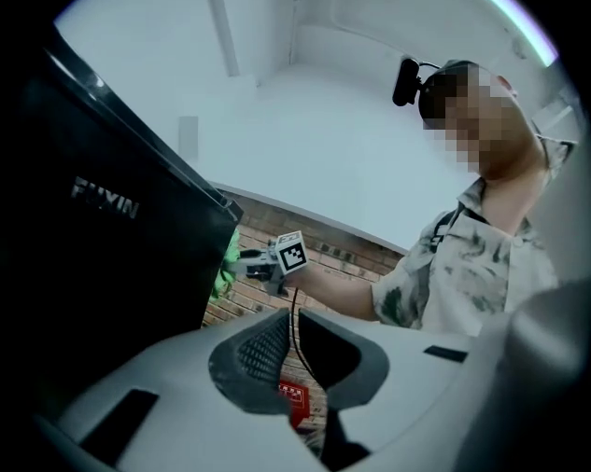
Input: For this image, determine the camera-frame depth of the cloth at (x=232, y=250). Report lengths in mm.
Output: 291 millimeters
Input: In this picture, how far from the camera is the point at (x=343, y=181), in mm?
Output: 634 millimeters
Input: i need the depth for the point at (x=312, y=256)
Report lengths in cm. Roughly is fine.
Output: 72 centimeters
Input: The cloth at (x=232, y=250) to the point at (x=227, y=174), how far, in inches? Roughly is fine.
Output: 20 inches
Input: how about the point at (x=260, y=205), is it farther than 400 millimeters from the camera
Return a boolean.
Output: true
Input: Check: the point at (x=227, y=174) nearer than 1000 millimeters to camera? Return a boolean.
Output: true
